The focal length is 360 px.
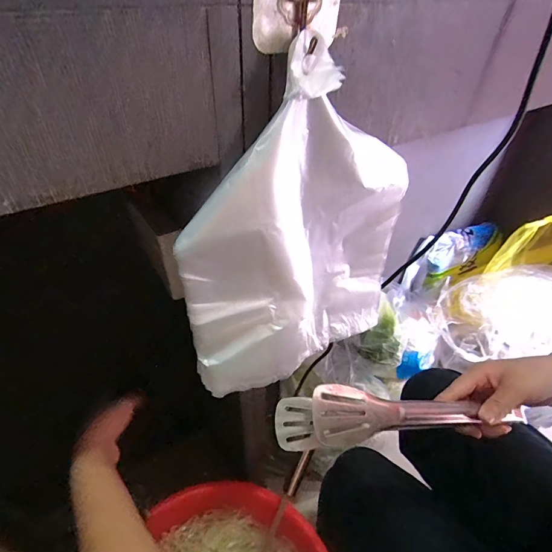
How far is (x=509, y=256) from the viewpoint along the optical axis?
881 mm

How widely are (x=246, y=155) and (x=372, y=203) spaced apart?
0.118 metres

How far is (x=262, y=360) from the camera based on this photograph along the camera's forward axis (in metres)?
0.304

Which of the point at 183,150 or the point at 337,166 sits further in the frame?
the point at 337,166

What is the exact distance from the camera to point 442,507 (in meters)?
0.527

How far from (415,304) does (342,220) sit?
2.357ft

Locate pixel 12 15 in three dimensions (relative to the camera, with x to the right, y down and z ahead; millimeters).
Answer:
(-104, -103, 142)

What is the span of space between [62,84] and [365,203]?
212 millimetres

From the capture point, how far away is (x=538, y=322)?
2.928 ft

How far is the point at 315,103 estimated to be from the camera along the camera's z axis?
0.227 metres

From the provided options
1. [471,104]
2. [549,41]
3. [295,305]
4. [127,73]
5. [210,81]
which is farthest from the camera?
[471,104]

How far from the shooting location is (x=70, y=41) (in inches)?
6.13

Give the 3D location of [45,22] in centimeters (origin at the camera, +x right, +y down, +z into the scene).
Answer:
(-9.5, -10.4, 14.8)

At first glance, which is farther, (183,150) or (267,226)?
(267,226)

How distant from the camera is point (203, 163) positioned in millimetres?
221

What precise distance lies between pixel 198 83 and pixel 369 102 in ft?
0.442

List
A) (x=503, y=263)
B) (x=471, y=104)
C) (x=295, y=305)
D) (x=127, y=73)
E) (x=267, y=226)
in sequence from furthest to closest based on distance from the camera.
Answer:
(x=503, y=263) > (x=471, y=104) > (x=295, y=305) > (x=267, y=226) > (x=127, y=73)

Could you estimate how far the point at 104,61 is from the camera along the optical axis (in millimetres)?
166

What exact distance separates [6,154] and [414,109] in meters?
0.285

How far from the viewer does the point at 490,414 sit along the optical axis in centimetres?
34.6

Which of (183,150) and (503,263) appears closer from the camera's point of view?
(183,150)

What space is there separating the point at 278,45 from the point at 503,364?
36.8 centimetres

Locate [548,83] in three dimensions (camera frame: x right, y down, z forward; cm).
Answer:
(37.4, -26.5, 49.5)
